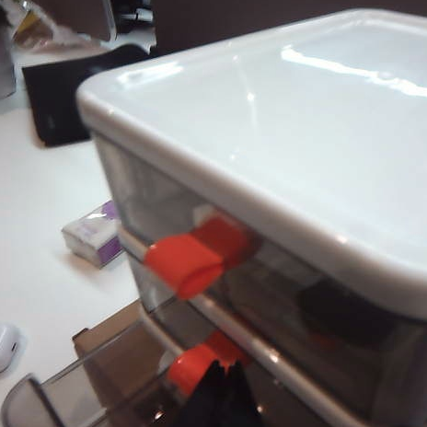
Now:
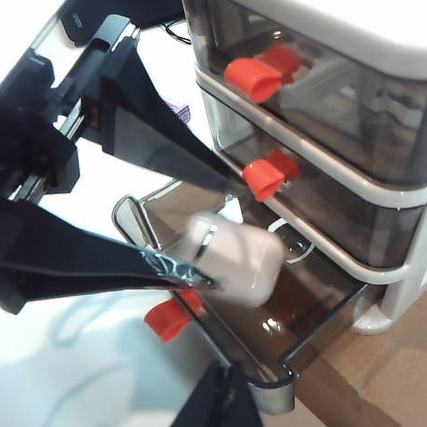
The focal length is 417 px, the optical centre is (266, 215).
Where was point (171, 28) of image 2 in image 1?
hidden
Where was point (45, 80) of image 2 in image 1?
moved
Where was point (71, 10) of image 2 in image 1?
[47, 118]
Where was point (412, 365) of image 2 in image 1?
out of view
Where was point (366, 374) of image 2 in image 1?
out of view
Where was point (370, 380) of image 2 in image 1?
out of view
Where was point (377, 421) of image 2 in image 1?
out of view
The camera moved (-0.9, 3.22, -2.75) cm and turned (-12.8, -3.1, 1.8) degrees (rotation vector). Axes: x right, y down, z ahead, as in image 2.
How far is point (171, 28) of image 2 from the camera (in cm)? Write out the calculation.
Same point in image 1: hidden, so can't triangulate
Depth ≈ 61.9 cm
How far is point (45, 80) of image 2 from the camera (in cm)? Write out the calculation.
Same point in image 1: it moved, so can't triangulate
Depth ≈ 16.2 cm
